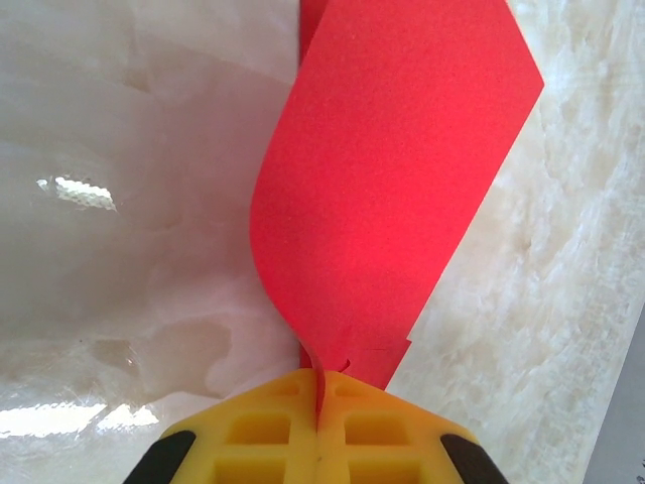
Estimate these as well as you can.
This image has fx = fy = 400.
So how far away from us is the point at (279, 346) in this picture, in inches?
It's roughly 5.5 in from the lens.
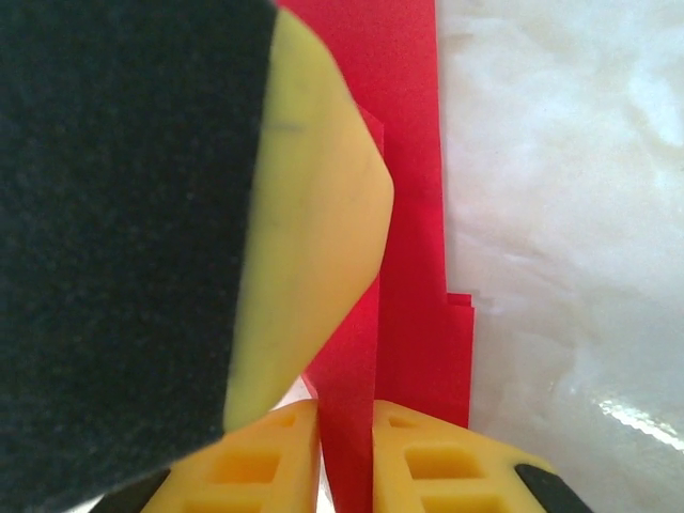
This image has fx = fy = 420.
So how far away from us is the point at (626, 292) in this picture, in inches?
It's roughly 3.4 in from the lens.
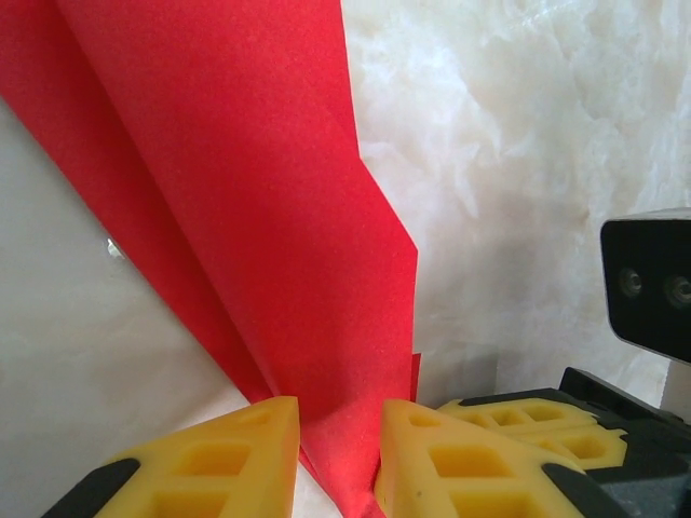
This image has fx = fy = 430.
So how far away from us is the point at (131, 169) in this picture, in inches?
It's roughly 3.2 in from the lens.
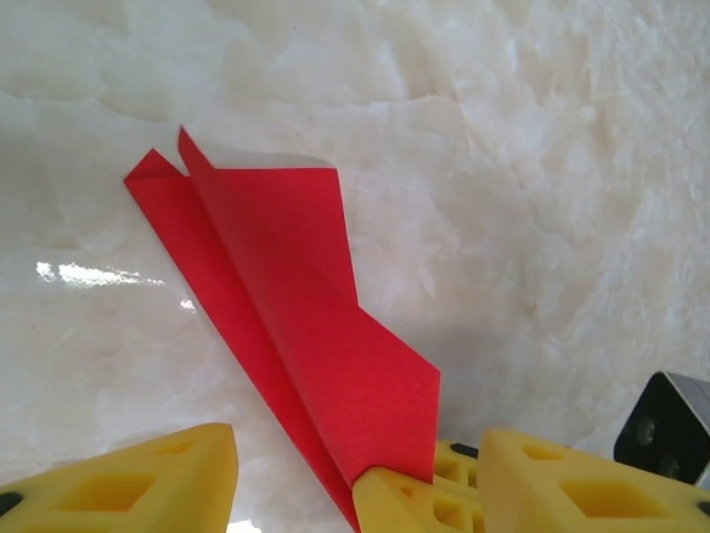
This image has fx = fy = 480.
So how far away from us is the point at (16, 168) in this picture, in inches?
It's roughly 5.1 in from the lens.
